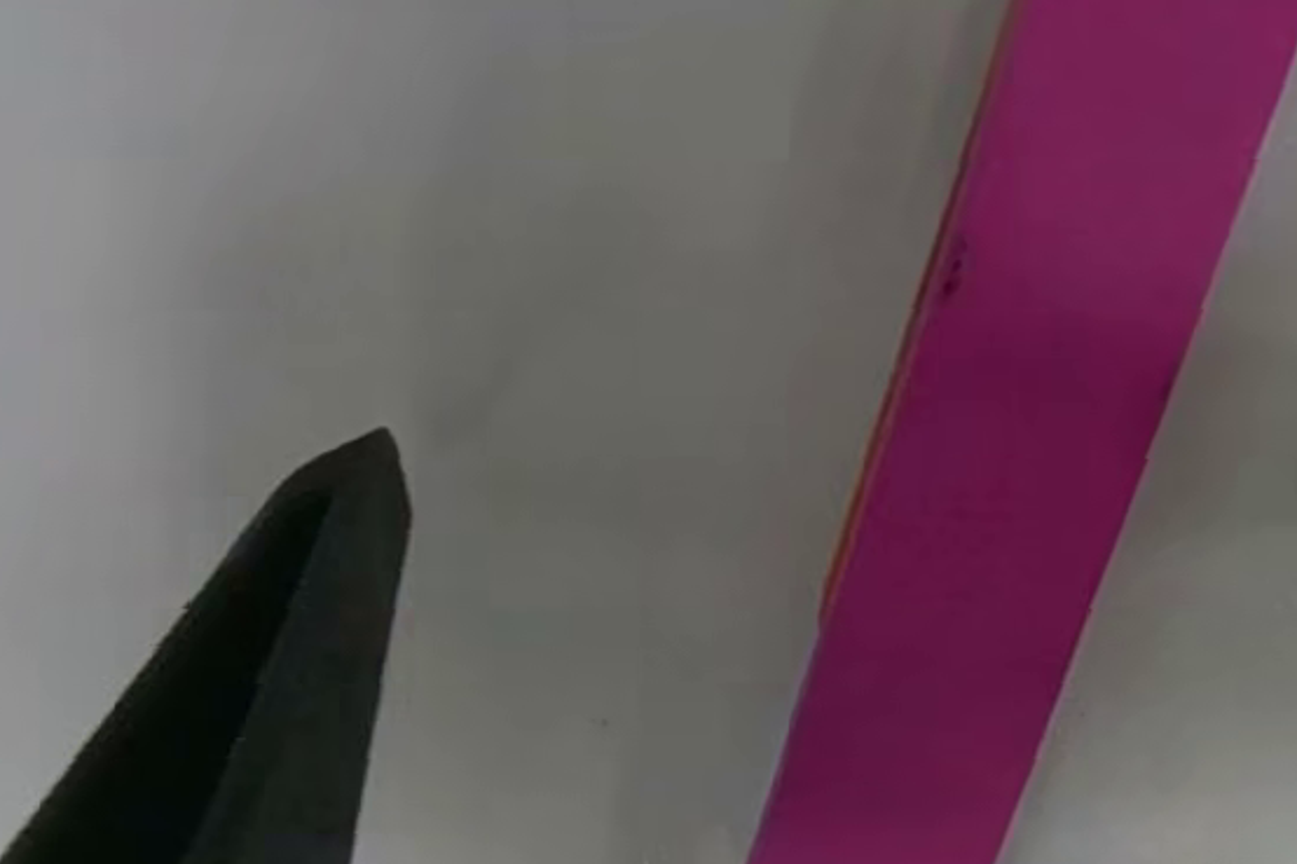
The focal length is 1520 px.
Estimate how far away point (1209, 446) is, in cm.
12.7
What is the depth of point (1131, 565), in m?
0.130
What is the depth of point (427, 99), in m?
0.124
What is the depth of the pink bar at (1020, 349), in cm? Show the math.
True span: about 2.1 cm
Edges: (914, 312), (1168, 402)
Apparent span = sqrt((1168 - 914)^2 + (402 - 312)^2) = 269 px
Distance from the camera = focal length * true span / apparent span = 1520 * 2.1 / 269 = 11.9 cm
